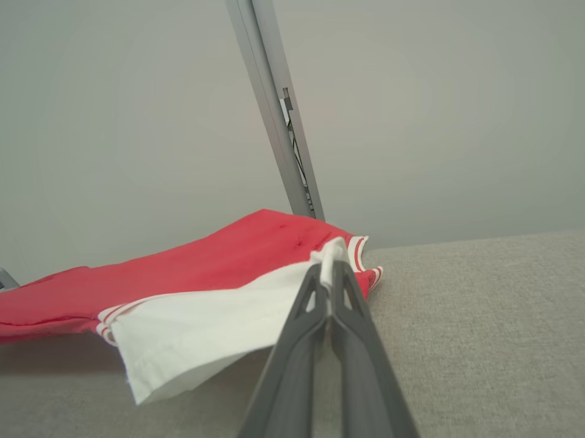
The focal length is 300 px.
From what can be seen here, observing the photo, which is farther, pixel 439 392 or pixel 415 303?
pixel 415 303

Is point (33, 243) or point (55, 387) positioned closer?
point (55, 387)

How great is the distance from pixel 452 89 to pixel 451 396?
0.451 metres

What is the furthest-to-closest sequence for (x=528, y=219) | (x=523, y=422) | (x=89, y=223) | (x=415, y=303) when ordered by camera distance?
(x=89, y=223)
(x=528, y=219)
(x=415, y=303)
(x=523, y=422)

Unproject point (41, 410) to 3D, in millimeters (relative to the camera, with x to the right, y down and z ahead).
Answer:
(-187, 142, 222)

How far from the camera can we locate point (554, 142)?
436 millimetres

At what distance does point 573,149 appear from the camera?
432 mm

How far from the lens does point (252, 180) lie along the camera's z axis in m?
0.633

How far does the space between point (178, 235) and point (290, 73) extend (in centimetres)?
45.7

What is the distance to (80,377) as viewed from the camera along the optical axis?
243 millimetres

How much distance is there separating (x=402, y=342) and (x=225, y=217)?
0.559m

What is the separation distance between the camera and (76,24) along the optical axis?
22.54 inches

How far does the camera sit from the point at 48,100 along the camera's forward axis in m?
0.662

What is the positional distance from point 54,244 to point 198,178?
1.654 ft

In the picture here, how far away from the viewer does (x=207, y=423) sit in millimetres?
173

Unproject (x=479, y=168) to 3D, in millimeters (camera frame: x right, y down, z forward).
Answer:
(317, -88, 488)

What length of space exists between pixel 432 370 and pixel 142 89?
65.5 centimetres

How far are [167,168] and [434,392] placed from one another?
0.652 meters

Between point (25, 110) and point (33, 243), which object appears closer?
point (25, 110)

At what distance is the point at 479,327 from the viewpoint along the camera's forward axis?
0.179 meters

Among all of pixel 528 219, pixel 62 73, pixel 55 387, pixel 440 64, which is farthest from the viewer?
pixel 62 73

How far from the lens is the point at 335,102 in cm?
51.1

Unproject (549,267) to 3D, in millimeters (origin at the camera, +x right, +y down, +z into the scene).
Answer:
(199, 37, 209)
